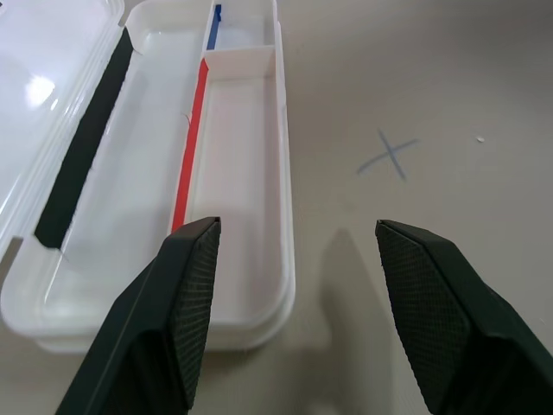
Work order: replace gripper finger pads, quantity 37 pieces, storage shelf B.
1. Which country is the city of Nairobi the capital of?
Nairobi is the capital of Kenya.
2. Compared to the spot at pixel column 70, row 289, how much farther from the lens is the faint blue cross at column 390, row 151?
How much farther the faint blue cross at column 390, row 151 is than the spot at pixel column 70, row 289 from the camera: 24 millimeters.
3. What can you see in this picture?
White compartment box, clear lid, colored strips, X mark, table, black gripper fingers
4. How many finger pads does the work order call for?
The work order calls for 37 pieces.
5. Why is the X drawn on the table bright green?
The X on the table is actually blue, not green.
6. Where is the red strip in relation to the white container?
The red strip is inside the white container, along the divider between its compartments.
